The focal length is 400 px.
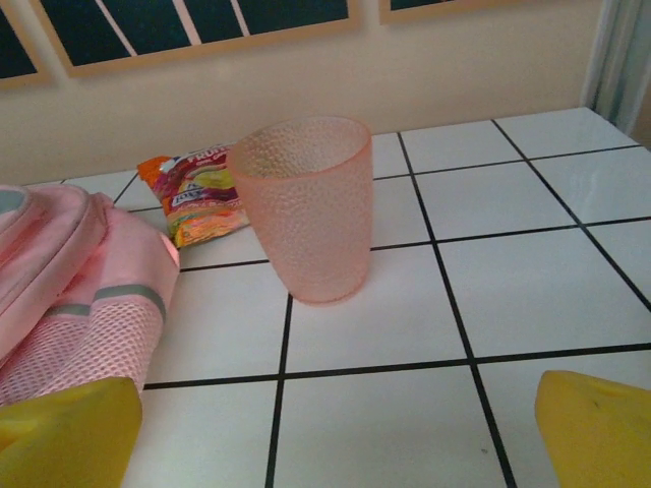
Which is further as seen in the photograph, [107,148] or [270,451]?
[107,148]

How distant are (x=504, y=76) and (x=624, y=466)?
0.459m

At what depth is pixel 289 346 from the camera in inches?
9.09

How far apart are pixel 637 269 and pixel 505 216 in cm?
8.7

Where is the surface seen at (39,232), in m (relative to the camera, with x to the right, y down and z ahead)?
(-0.188, -0.010, 0.261)

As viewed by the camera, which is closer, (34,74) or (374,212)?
(374,212)

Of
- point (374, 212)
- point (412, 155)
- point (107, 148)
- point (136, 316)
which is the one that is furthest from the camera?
point (107, 148)

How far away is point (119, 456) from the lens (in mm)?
87

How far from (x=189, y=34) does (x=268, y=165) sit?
26.7 centimetres

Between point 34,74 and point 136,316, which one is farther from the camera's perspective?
point 34,74

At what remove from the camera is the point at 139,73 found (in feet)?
1.452

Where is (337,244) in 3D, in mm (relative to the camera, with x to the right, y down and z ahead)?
(6, -2, 212)

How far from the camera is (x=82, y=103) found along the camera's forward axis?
18.21 inches

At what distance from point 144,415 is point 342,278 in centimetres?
12.8

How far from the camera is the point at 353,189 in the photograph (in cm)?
19.7

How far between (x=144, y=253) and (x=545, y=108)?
450 millimetres

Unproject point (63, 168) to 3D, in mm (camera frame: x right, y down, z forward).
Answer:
(-334, -102, 509)

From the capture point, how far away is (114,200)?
413 millimetres

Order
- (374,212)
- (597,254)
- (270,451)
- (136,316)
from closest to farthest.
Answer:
(270,451) → (136,316) → (597,254) → (374,212)

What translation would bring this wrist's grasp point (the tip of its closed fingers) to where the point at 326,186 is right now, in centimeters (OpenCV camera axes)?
(-0.2, -6.3, 9.5)

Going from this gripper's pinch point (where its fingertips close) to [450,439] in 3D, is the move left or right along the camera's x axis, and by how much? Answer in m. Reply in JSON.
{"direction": "right", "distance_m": 0.053}

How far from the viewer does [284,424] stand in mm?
194

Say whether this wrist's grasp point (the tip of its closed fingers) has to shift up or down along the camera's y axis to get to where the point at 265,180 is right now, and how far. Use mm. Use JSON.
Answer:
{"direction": "up", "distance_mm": 66}

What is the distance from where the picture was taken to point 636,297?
8.64 inches

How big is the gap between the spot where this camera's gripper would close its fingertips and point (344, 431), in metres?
0.107

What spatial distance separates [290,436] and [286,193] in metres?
0.115

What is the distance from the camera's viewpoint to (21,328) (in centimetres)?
22.2
